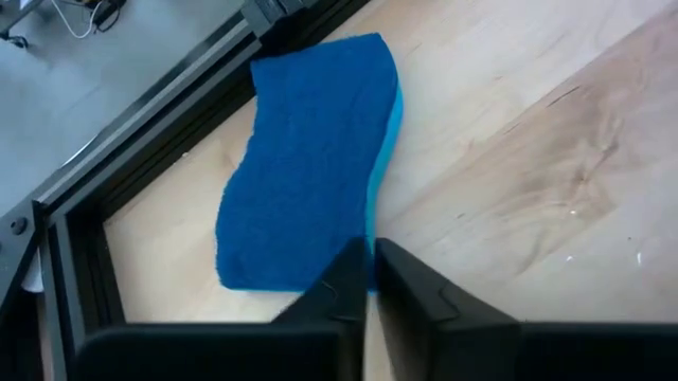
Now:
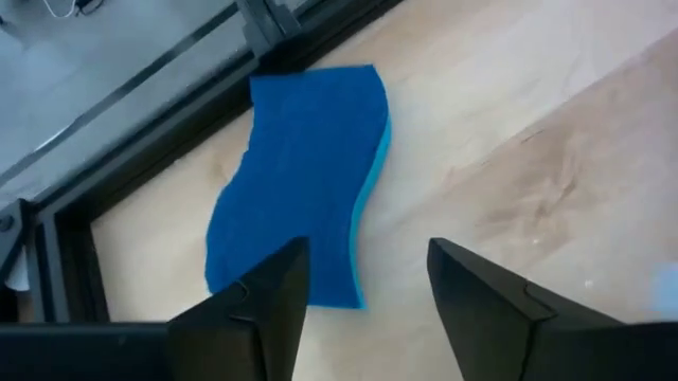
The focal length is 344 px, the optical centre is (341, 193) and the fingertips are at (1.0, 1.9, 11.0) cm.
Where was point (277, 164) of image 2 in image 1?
[283, 147]
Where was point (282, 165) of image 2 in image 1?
[289, 148]
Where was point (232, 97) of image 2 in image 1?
[234, 84]
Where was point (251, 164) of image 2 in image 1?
[258, 149]
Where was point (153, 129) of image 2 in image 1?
[158, 123]
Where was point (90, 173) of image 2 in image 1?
[97, 171]
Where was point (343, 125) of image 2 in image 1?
[352, 100]
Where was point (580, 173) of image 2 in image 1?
[621, 132]
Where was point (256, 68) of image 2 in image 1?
[258, 50]
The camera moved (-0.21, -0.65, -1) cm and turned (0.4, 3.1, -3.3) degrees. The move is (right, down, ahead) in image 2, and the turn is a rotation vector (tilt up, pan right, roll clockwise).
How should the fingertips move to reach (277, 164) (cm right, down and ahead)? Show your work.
Same point in image 1: (283, 147)
Lens distortion: small
Corrected for the turn = (283, 147) rotated by (-0.4, -3.1, 3.3) degrees = (266, 145)
Shift in y = 145 − 164 = -19 px
Pixels from centre = 145 − 193 = -48 px
Depth = (focal length × move down − pixels from centre × move ahead) ÷ shift = (344 × (-0.65) − (-48) × (-1)) ÷ (-19) = (-223.6 − 48) ÷ (-19) = -271.6 ÷ (-19) = 14.3 cm
Right of the camera = (x − centre x) × depth ÷ focal length = (277 − 341) × 14.3 ÷ 344 = -2.7 cm
Down from the camera = (y − centre y) × depth ÷ focal length = (164 − 193) × 14.3 ÷ 344 = -1.2 cm
From the fingertips = (right, down, depth) − fingertips = (-2.7, -1.2, 14.3) − (1.0, 1.9, 11.0) = (-3.7, -3.1, 3.3) cm
Would the fingertips close on that exact spot? no
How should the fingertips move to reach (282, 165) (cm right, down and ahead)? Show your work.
Same point in image 1: (289, 148)
Lens distortion: small
Corrected for the turn = (289, 148) rotated by (-0.4, -3.1, 3.3) degrees = (272, 147)
Shift in y = 147 − 165 = -18 px
Pixels from centre = 147 − 193 = -46 px
Depth = (focal length × move down − pixels from centre × move ahead) ÷ shift = (344 × (-0.65) − (-46) × (-1)) ÷ (-18) = (-223.6 − 46) ÷ (-18) = -269.6 ÷ (-18) = 15.0 cm
Right of the camera = (x − centre x) × depth ÷ focal length = (282 − 341) × 15.0 ÷ 344 = -2.6 cm
Down from the camera = (y − centre y) × depth ÷ focal length = (165 − 193) × 15.0 ÷ 344 = -1.2 cm
From the fingertips = (right, down, depth) − fingertips = (-2.6, -1.2, 15.0) − (1.0, 1.9, 11.0) = (-3.6, -3.1, 4.0) cm
Would the fingertips close on that exact spot? no
